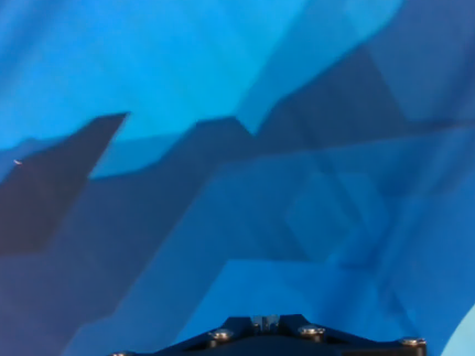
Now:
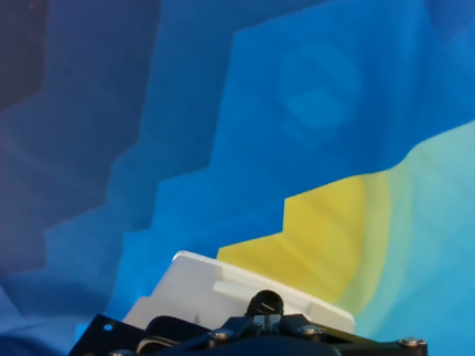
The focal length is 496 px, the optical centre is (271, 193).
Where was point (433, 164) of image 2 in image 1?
out of view
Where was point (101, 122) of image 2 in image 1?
[85, 293]
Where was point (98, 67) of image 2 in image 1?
[101, 251]
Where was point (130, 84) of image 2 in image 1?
[124, 271]
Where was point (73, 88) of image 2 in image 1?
[71, 259]
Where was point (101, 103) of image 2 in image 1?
[92, 278]
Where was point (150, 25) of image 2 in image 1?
[160, 234]
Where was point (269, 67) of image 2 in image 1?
[246, 294]
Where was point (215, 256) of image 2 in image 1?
out of view
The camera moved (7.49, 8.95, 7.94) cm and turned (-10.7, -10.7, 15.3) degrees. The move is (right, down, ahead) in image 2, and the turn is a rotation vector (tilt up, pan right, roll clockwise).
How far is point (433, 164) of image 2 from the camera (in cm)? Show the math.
Same point in image 1: out of view, so can't triangulate
Depth by eye ~ 37.2 cm
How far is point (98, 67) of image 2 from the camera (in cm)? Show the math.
Same point in image 1: (101, 251)
Lens distortion: small
Without the rotation = (101, 251) rotated by (10.7, 10.7, -15.3) degrees = (208, 187)
Disparity in y = 187 - 67 = 120 px
Pixels from centre = 187 - 193 = -6 px
Depth = (focal length * move down - pixels from centre * move ahead) / disparity = (496 * 8.95 - (-6) * 7.94) / 120 = (4439.2 - (-47.64)) / 120 = 4486.84 / 120 = 37.4 cm
